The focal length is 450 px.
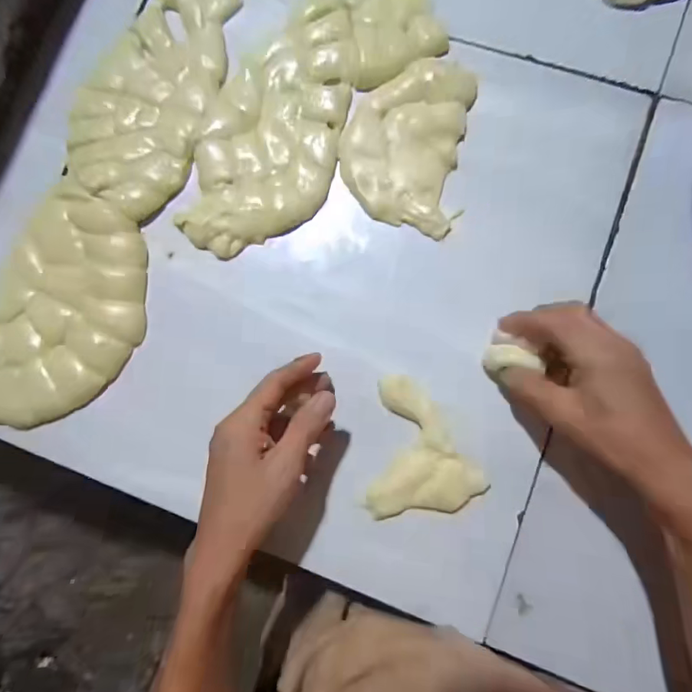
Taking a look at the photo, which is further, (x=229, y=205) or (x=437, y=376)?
(x=437, y=376)

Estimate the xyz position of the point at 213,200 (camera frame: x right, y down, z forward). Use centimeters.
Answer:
(-12.1, -13.5, 40.8)

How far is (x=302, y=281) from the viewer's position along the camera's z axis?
0.435 metres

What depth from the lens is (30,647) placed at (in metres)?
0.642

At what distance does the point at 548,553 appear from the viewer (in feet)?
1.294

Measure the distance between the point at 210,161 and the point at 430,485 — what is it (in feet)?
1.130

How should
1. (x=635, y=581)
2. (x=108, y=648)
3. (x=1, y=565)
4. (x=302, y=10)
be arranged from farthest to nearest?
(x=1, y=565)
(x=108, y=648)
(x=302, y=10)
(x=635, y=581)

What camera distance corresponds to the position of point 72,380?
0.405 metres

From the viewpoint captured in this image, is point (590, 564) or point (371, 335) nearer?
point (590, 564)

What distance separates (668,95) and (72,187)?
549 mm

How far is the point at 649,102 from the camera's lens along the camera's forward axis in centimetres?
40.1

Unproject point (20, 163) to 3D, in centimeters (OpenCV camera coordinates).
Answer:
(-31.4, -17.8, 42.4)

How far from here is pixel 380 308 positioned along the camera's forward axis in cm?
46.2

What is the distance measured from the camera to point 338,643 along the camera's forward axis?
37.8 centimetres

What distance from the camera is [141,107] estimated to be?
0.417m

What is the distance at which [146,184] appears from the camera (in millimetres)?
409

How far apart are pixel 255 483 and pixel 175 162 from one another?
303mm

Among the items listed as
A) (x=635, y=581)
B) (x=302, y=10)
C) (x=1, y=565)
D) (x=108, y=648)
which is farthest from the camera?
(x=1, y=565)

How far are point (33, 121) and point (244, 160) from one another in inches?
8.55

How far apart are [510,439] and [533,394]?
9.9 centimetres

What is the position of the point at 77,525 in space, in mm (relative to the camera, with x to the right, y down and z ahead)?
(-522, 344, 896)

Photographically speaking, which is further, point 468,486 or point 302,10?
point 302,10

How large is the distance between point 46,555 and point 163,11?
890 mm
